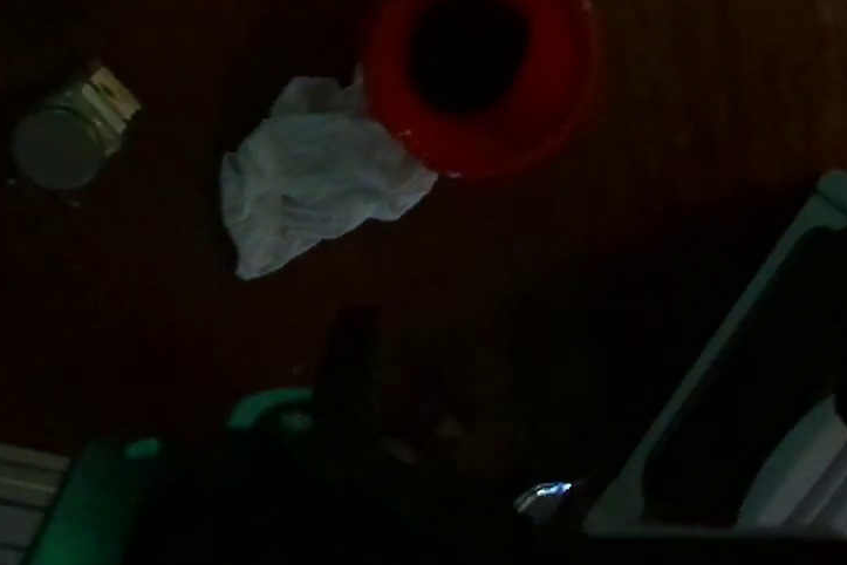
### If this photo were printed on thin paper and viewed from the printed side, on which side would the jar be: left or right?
left

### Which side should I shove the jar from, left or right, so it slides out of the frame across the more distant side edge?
left

